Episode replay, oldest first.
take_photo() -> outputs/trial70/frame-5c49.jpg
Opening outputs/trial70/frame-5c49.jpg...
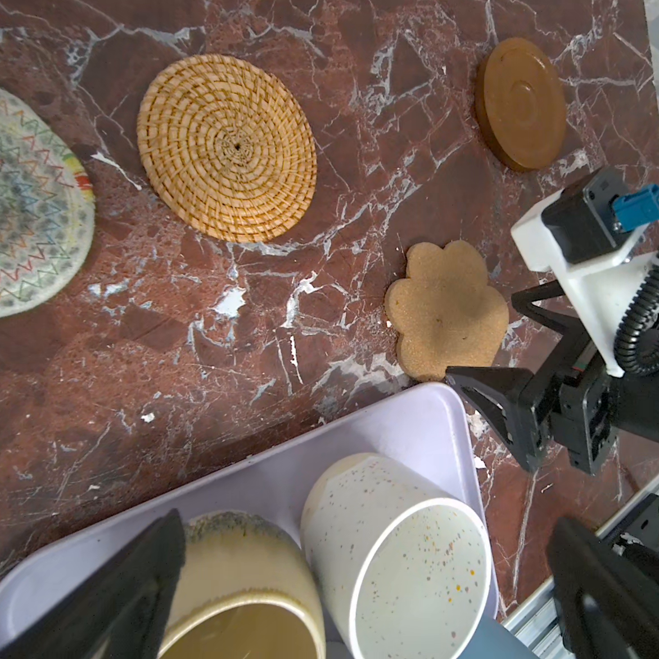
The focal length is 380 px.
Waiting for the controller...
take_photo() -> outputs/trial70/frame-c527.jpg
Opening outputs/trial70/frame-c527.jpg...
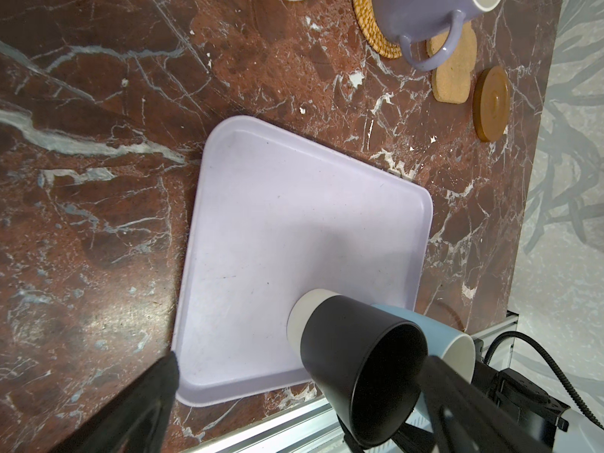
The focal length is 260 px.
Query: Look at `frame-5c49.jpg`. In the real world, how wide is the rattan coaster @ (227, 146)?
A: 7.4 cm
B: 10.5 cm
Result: B
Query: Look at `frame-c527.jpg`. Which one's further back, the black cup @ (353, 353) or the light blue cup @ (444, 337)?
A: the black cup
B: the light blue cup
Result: B
